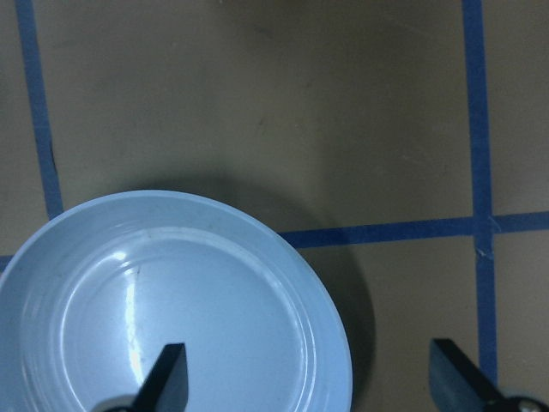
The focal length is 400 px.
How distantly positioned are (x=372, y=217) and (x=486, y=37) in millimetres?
109

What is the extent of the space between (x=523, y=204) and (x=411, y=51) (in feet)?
0.329

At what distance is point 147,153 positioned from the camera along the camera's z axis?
22.1 cm

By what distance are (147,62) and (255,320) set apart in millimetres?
154

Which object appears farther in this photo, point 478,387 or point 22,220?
point 22,220

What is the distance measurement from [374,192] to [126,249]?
0.461 ft

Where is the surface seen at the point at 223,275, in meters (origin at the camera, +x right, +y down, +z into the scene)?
(-0.031, 0.040, 0.221)

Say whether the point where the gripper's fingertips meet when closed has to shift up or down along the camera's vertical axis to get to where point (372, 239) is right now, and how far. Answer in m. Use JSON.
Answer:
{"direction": "up", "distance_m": 0.040}

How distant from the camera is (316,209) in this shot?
8.56 inches

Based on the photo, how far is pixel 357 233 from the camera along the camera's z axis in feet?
0.713

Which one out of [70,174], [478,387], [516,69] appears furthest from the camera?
[70,174]

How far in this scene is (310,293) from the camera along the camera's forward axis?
0.676 feet

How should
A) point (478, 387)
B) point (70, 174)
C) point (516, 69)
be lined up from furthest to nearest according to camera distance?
point (70, 174) → point (516, 69) → point (478, 387)

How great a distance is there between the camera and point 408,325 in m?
0.221

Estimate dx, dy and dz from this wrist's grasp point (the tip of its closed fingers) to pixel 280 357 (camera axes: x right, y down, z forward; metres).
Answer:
(-0.011, 0.027, 0.064)

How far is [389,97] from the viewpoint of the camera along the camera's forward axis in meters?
0.208

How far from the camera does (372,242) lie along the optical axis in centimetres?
21.7

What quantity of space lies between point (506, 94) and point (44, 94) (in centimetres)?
24.9

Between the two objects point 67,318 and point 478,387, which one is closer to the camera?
point 478,387

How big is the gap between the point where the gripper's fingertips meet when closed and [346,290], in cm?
6.8

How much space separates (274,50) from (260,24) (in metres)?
0.015

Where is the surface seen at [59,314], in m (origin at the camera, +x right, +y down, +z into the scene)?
(-0.127, 0.064, 0.229)

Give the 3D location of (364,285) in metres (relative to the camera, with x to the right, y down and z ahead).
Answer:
(0.047, 0.046, 0.220)

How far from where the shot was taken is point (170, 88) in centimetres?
21.5

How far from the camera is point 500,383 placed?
0.221 meters

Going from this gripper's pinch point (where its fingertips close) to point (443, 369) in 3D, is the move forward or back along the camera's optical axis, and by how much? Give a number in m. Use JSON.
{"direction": "back", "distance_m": 0.032}

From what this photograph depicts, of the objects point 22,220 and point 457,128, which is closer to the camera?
point 457,128
